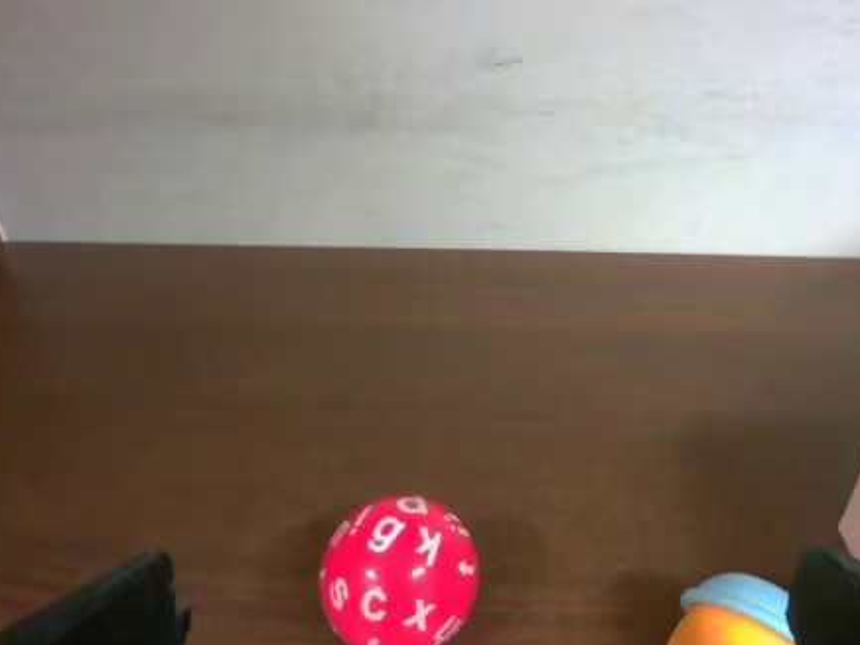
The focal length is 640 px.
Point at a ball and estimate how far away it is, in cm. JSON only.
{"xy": [401, 559], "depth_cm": 23.9}
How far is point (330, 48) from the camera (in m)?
0.548
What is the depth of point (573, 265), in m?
0.592
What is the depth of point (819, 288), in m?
0.547
